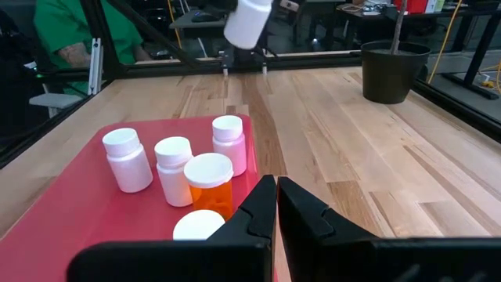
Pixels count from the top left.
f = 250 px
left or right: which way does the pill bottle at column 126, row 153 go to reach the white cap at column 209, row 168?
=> Right
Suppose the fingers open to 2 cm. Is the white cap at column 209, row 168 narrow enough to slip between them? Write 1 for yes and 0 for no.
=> 0
